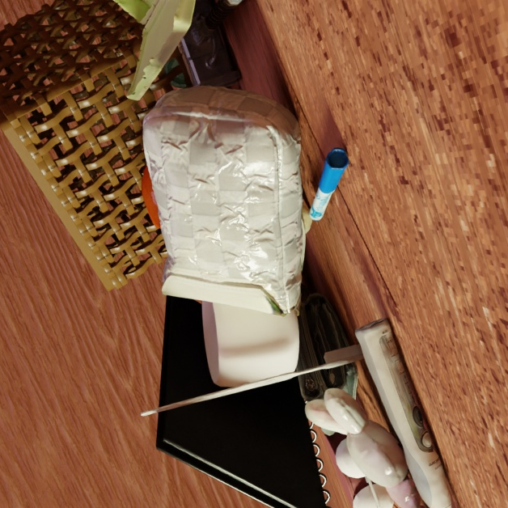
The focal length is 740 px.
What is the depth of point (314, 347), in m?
0.668
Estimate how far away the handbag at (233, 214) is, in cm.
54.5
